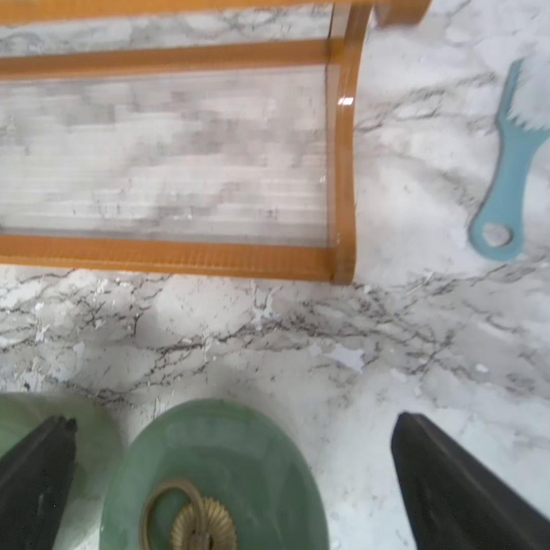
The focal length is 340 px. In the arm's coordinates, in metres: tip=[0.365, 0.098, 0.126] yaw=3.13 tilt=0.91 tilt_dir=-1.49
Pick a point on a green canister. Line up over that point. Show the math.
Green canister: at (213, 473)
Spot straight below the gripper: (249, 435)
Gap right in the image ≈ -0.012 m
Gap up in the image ≈ -0.010 m
Image right, in the arm's axes = (cos(yaw), sin(yaw)) = (cos(3.13), sin(3.13)) = (-1.000, 0.012)
Image up, in the arm's axes = (-sin(yaw), cos(yaw)) = (-0.012, -1.000)
Move = gap right × image right + gap up × image up = -0.012 × (-1.000, 0.012) + (-0.010) × (-0.012, -1.000) = (0.012, 0.010) m
Target = tip + move = (0.365, 0.098) + (0.012, 0.010) = (0.377, 0.108) m
Distance to move = √(0.012² + 0.010²) = 0.016 m
Lined up before the move (within 0.02 m)? 0.016 < 0.02, so yes
